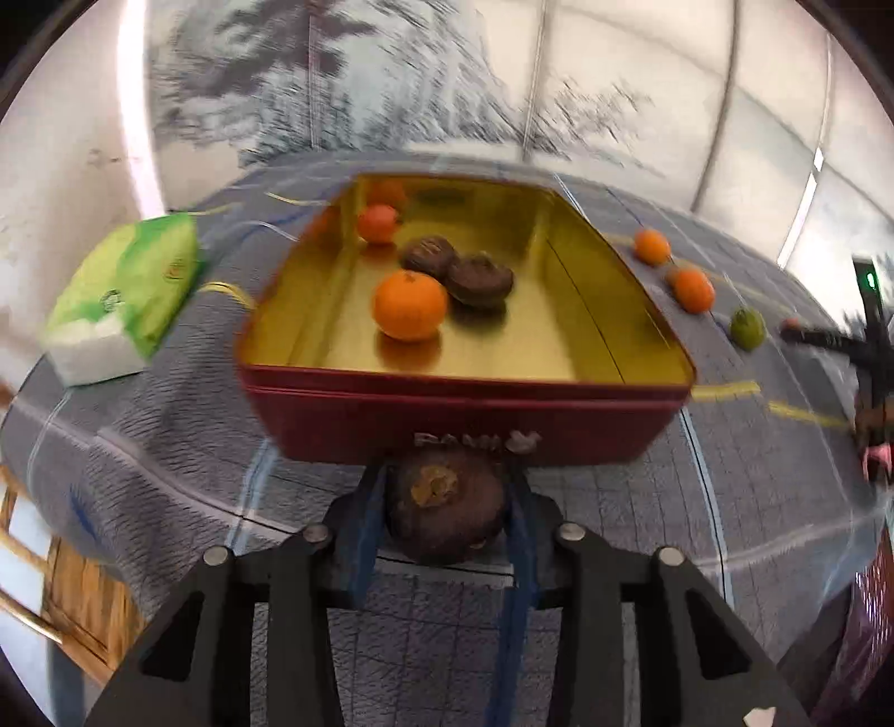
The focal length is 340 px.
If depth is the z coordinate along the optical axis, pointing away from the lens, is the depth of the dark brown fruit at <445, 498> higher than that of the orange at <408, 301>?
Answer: no
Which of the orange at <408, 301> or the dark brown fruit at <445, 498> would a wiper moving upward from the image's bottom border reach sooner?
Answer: the dark brown fruit
